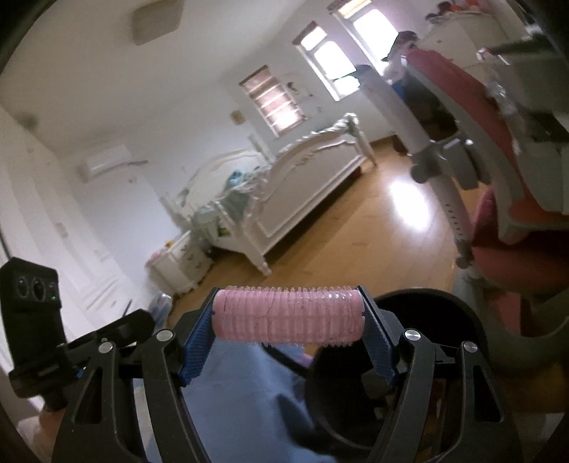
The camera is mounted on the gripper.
the spot at (359, 176) vs the bin @ (462, 320) closest: The bin @ (462, 320)
farther from camera (the spot at (222, 100) vs the pink hair roller @ (287, 315)): The spot at (222, 100)
lens-to-spot at (186, 298) distance: 2.484m
camera depth of the spot at (239, 116): 3.687m
nearer item, the spot at (452, 187) vs the spot at (386, 248): The spot at (452, 187)
the spot at (373, 343) camera distance: 0.085m
